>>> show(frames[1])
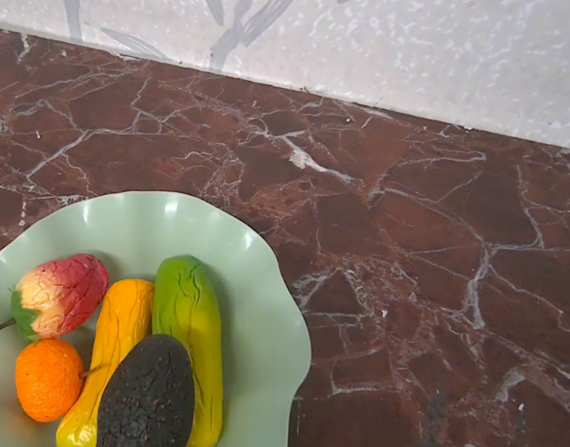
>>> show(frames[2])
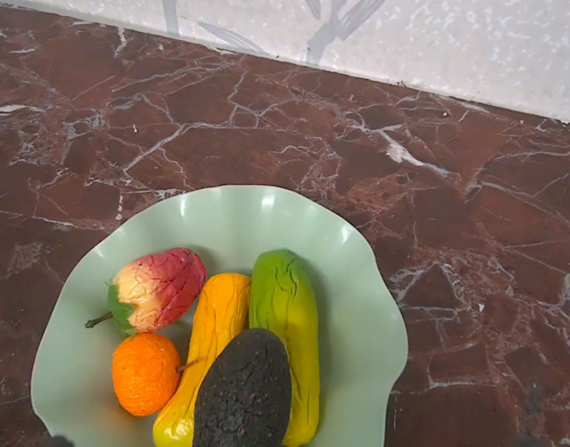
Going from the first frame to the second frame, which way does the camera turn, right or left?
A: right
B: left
B

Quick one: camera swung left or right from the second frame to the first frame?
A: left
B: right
B

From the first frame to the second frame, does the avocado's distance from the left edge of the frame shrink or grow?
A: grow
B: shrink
A

